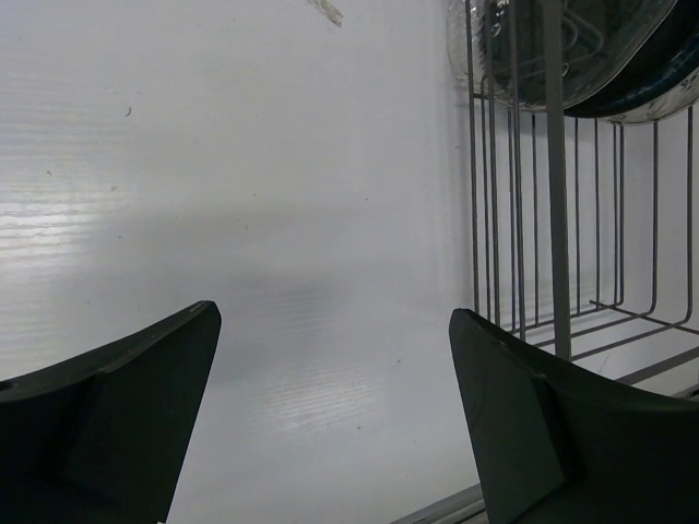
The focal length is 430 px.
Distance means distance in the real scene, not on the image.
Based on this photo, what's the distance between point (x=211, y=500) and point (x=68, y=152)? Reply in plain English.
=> 219 mm or so.
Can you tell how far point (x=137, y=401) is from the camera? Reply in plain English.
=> Close to 95 mm.
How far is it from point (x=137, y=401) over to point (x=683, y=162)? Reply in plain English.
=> Approximately 658 mm.
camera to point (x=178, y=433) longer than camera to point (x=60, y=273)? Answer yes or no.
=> no
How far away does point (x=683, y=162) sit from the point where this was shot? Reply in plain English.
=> The depth is 532 mm.
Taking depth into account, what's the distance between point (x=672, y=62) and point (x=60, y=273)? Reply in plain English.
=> roughly 390 mm
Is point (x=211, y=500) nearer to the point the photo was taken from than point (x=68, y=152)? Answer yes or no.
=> no
